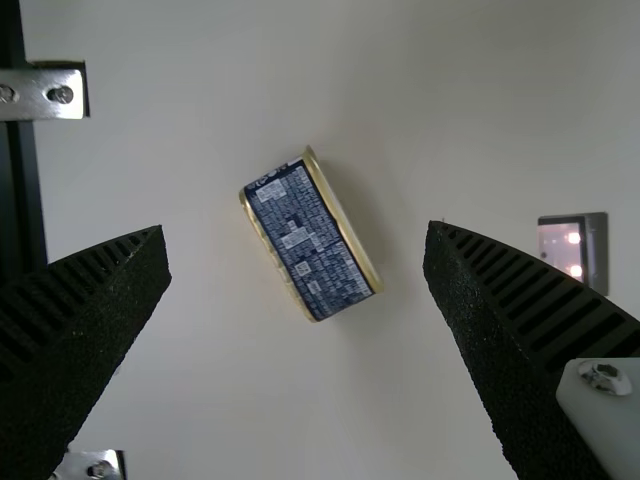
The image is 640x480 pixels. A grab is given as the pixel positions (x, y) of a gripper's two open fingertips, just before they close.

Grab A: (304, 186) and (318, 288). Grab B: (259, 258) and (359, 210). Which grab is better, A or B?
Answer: B

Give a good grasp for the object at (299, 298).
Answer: [[261, 262], [360, 208]]

